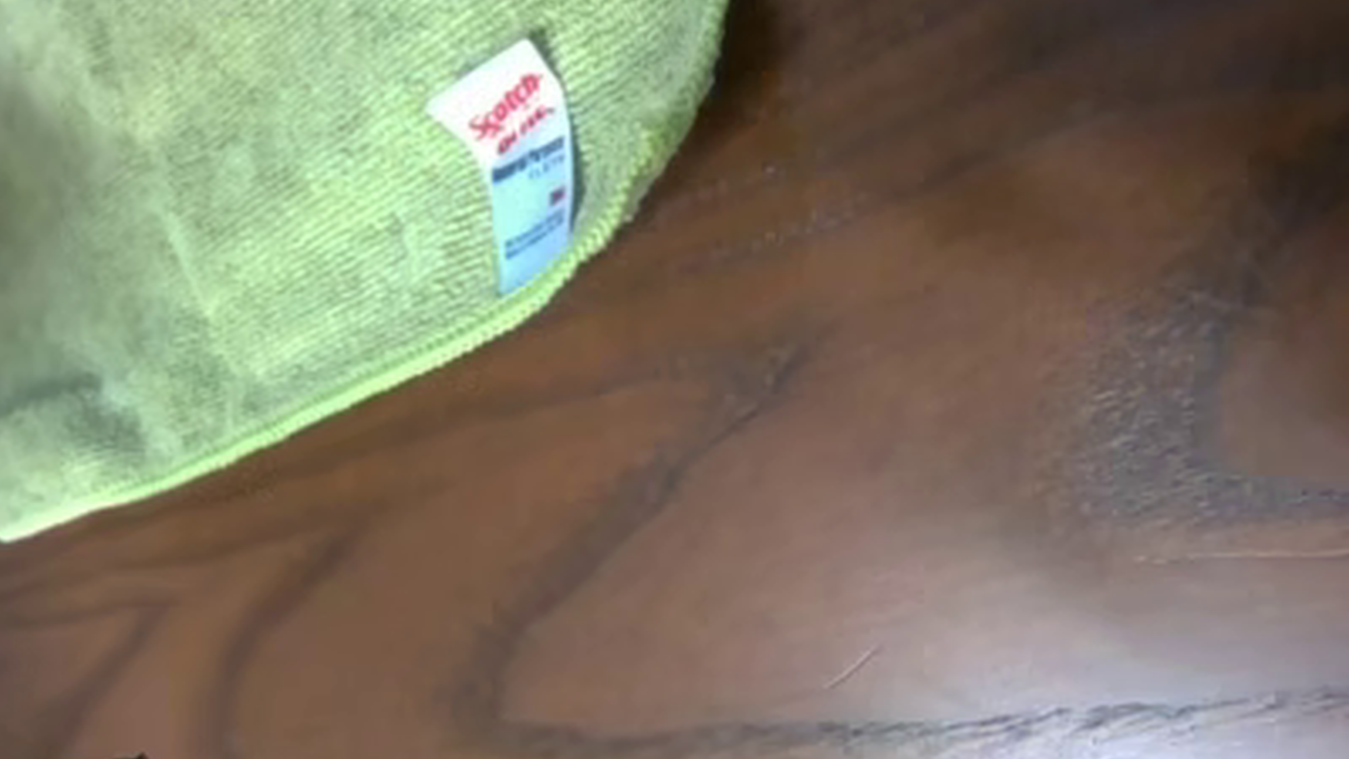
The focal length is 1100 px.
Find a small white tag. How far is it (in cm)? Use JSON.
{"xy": [500, 109], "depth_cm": 18.4}
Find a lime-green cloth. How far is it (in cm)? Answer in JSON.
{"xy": [112, 52], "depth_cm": 24.2}
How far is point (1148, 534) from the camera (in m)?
0.146
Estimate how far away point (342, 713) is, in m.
0.246
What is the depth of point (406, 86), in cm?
19.2
